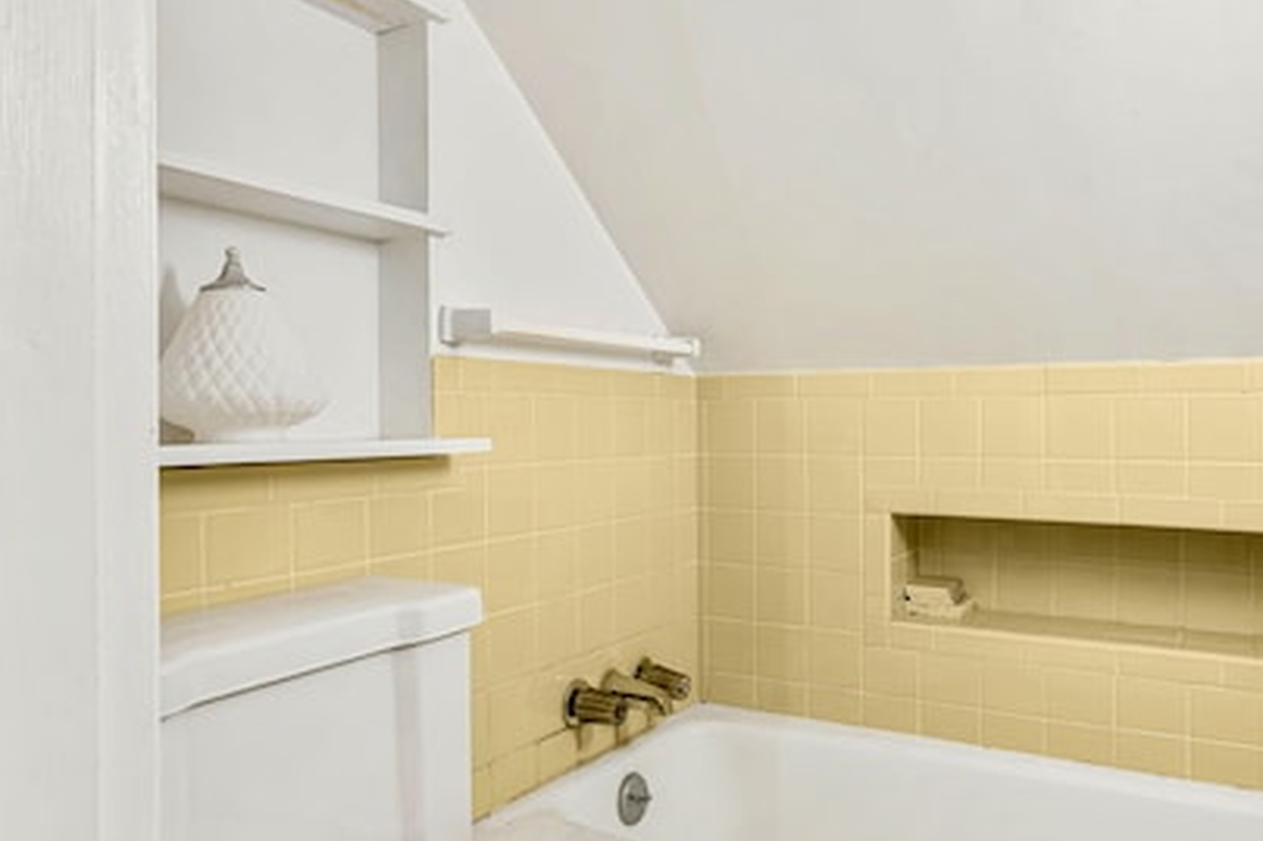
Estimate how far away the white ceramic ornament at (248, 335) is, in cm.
116.0
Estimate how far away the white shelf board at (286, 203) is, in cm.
128.4
